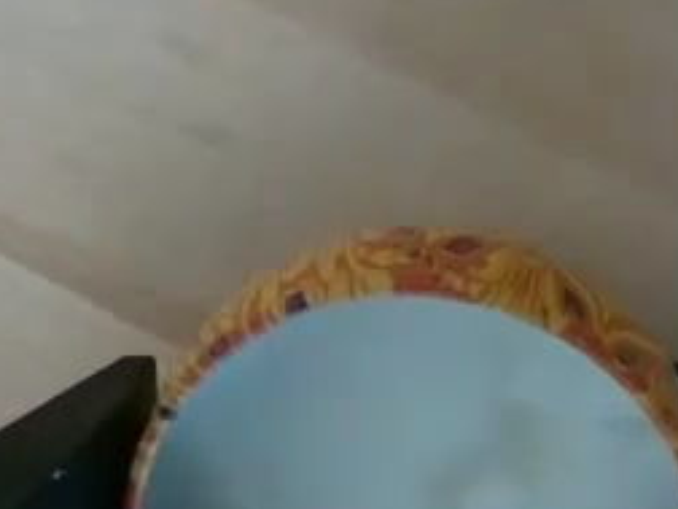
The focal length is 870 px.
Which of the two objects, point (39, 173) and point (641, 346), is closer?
point (641, 346)

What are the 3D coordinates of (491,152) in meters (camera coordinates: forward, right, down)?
(0.113, 0.020, -0.013)

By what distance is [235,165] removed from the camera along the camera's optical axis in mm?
117

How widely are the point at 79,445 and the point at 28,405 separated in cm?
5.0

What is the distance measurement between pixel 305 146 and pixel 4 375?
2.19 inches

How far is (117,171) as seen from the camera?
0.119 metres

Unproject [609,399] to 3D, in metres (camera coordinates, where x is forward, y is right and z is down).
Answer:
(0.084, 0.026, 0.014)

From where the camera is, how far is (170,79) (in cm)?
11.7

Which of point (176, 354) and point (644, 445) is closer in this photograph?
point (644, 445)

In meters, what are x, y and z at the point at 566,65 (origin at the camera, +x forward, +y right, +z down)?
(0.111, 0.029, -0.024)

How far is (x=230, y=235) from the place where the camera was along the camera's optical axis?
119 millimetres

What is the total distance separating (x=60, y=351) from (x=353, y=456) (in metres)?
0.055

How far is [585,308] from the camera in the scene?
0.280 ft

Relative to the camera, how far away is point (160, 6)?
0.116 m

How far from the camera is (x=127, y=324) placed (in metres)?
0.123

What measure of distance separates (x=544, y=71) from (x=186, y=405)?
6.1 cm

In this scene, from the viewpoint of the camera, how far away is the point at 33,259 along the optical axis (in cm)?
12.3

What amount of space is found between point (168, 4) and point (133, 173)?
2.3 centimetres

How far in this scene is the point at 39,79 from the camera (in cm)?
11.9

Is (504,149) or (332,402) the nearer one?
(332,402)
